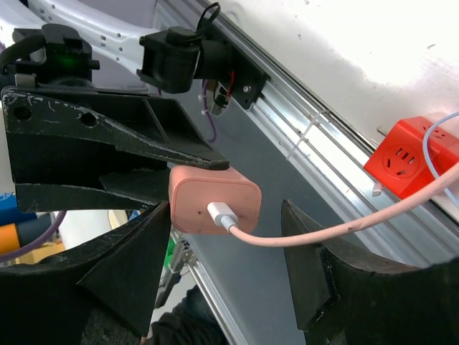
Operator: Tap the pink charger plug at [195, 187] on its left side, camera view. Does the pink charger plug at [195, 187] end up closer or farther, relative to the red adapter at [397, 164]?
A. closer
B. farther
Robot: A. closer
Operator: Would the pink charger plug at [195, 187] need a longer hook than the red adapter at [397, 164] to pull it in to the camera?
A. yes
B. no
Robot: B. no
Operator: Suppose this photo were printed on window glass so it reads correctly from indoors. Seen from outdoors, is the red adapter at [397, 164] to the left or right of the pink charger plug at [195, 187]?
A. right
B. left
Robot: B. left
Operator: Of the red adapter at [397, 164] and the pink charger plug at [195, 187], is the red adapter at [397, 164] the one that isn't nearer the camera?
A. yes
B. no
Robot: A. yes
